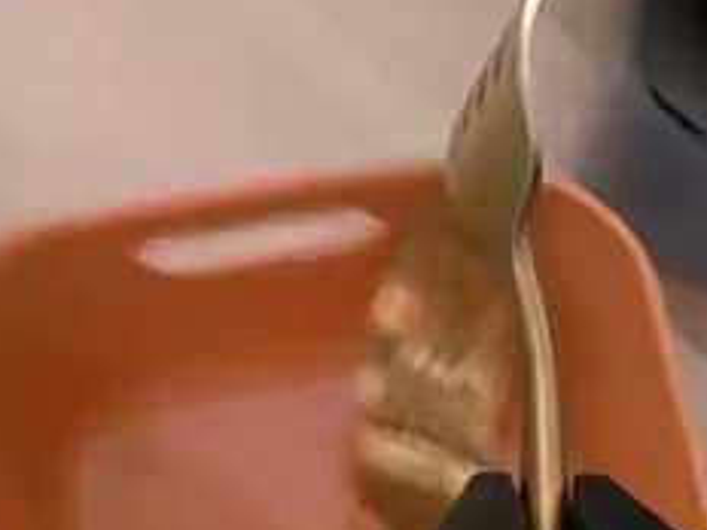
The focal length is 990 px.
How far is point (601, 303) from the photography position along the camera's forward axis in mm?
201

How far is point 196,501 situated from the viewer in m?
0.25

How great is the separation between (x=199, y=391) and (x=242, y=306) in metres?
0.04

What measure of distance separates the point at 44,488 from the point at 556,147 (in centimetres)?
16.5

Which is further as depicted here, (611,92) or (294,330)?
(611,92)

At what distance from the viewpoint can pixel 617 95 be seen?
29.3 centimetres

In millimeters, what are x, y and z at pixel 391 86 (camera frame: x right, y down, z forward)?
(12, -51, 293)

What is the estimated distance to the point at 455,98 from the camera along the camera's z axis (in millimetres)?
292

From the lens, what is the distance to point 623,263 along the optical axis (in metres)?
0.19

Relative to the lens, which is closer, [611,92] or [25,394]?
[25,394]

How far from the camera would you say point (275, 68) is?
0.968 feet

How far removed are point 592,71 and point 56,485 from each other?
0.19 m

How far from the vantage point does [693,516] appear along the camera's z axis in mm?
179

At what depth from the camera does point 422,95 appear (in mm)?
293

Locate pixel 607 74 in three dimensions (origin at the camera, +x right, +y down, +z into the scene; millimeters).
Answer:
(77, -57, 296)

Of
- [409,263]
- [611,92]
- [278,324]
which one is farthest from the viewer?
[611,92]

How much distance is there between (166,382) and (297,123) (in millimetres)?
84
